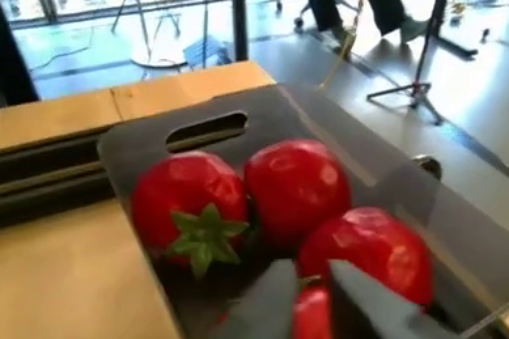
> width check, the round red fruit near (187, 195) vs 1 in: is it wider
yes
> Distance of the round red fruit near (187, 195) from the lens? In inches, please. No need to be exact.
around 9 in
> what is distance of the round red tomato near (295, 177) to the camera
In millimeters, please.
around 234 mm
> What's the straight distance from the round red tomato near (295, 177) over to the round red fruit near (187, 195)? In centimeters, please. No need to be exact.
around 6 cm
